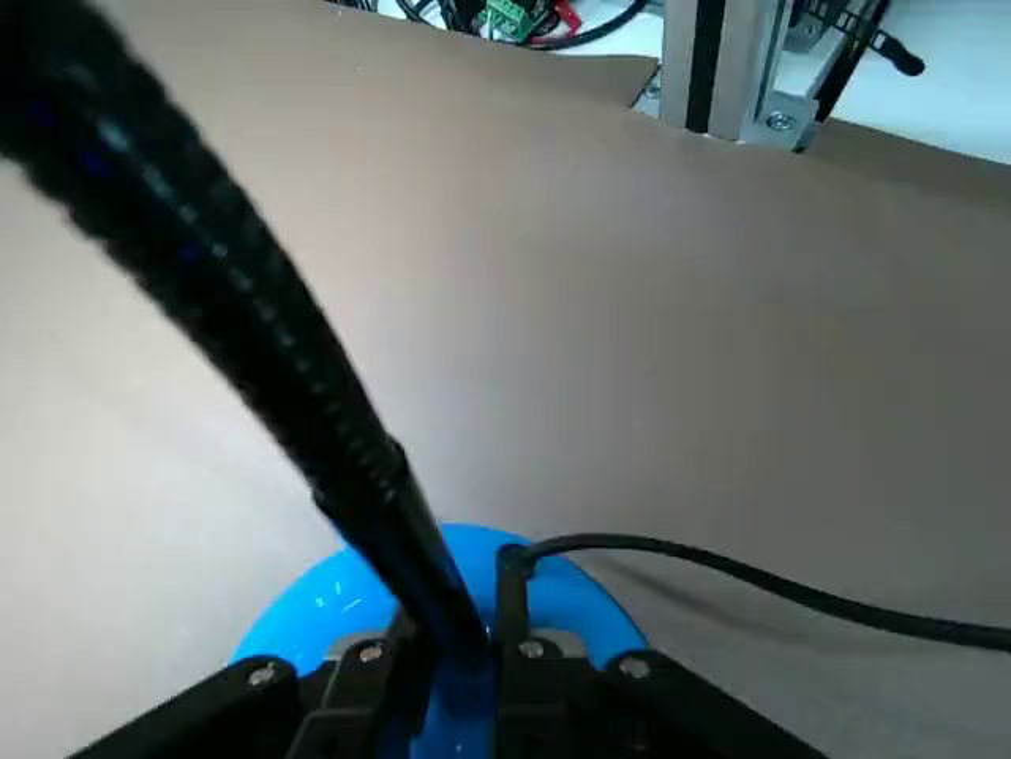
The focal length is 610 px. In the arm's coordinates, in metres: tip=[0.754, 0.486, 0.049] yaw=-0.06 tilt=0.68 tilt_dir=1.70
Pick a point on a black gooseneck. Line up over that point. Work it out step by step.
Black gooseneck: pixel (342, 413)
Where the gripper would land: (474, 596)
Offset right in the picture: about 0.009 m (measured parallel to the ground, though from here the point appears left of the landing spot)
Offset up in the picture: about -0.007 m (measured parallel to the ground, though from here the point appears above the landing spot)
Picture right, in the arm's axes = (cos(yaw), sin(yaw)) = (cos(-0.06), sin(-0.06)) = (0.998, -0.060)
Picture up, in the arm's axes = (-sin(yaw), cos(yaw)) = (0.060, 0.998)
Move = offset right * picture right + offset up * picture up = 0.009 * (0.998, -0.060) + (-0.007) * (0.060, 0.998) = (0.009, -0.008) m
Target = tip + move = (0.754, 0.486) + (0.009, -0.008) = (0.763, 0.478) m
Distance to move = sqrt(0.009^2 + (-0.008)^2) = 0.012 m
Lined up already (within 0.02 m)? 0.012 < 0.02, so yes
